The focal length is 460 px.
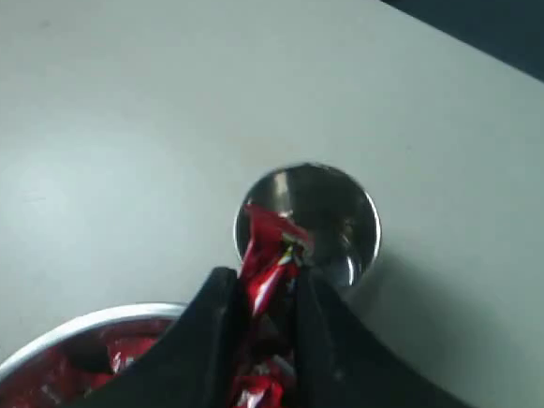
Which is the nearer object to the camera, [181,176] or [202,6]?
[181,176]

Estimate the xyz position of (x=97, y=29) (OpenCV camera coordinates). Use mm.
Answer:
(-151, -151, 393)

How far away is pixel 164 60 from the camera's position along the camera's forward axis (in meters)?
0.367

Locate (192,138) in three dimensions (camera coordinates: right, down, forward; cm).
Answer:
(-5.7, -4.7, 33.0)

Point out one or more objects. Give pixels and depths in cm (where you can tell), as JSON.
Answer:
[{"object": "red candy", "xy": [269, 253]}, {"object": "cup", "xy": [331, 221], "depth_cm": 23.7}]

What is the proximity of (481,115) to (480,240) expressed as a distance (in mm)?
89

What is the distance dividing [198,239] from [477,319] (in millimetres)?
166

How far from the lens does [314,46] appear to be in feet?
1.157

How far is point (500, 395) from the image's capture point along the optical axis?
0.237 m

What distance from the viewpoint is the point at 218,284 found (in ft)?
0.340

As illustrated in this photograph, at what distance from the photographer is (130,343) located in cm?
24.8

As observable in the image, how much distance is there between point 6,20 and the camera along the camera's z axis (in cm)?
41.5

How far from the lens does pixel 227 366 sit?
0.299 ft

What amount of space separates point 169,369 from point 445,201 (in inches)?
9.66

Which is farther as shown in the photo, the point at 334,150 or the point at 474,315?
the point at 334,150

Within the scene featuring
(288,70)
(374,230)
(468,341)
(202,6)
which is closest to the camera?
(374,230)

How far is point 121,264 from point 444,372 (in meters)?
0.196

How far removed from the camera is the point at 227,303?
9.5 centimetres
